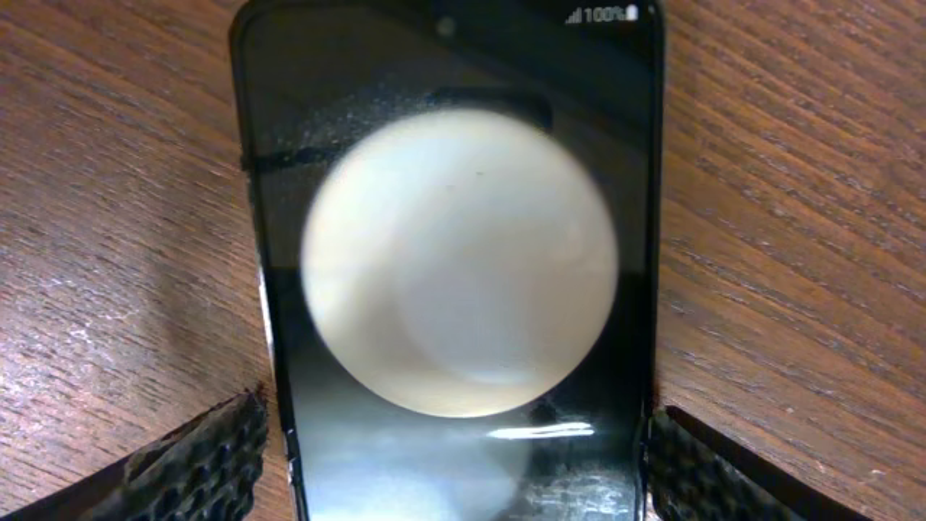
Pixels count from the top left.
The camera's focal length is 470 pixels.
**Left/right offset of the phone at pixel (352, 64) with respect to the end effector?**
0.7 inches left

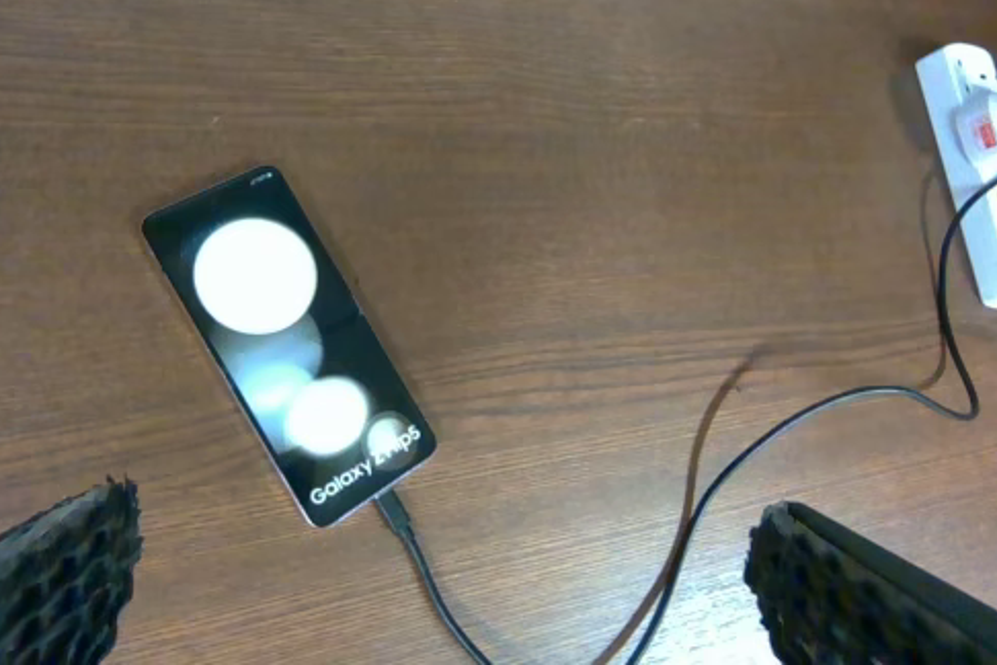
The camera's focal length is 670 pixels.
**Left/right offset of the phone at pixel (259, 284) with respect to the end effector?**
3.7 inches left

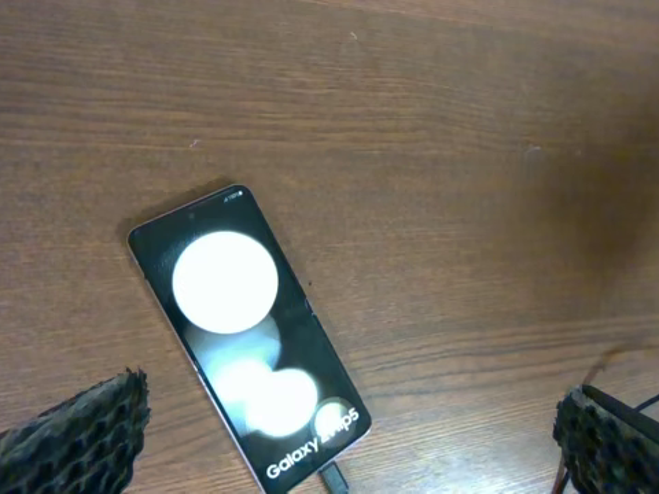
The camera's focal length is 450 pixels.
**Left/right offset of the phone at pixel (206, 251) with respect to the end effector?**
3.3 inches left

